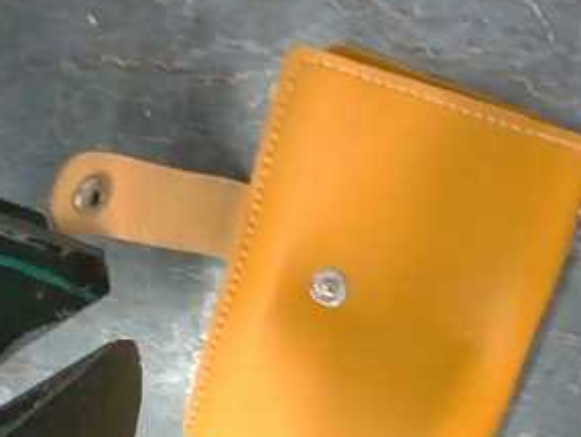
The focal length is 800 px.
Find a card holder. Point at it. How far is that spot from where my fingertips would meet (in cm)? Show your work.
Where the fingertips would meet: at (362, 363), depth ~ 14.9 cm
Card holder: at (393, 240), depth ~ 18.8 cm
Ahead = object depth - fingertip depth = 18.8 - 14.9 = 3.9 cm
Right of the fingertips ~ 0.7 cm
Down from the fingertips ~ -2.4 cm
Total distance = sqrt(ahead**2 + right**2 + down**2) = sqrt(3.9**2 + 0.7**2 + (-2.4)**2) = 4.6 cm
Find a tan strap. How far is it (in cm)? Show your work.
Position in the image: (118, 196)
Edge pixels: (140, 243), (153, 165)
Span in pixels = sqrt((153 - 140)**2 + (243 - 165)**2) = 79 px
True span ~ 2.0 cm
Depth = focal length * true span / span in pixels = 800 * 2.0 / 79 = 20.3 cm
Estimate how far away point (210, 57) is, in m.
0.21
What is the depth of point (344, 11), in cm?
20.2
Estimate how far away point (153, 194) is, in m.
0.20
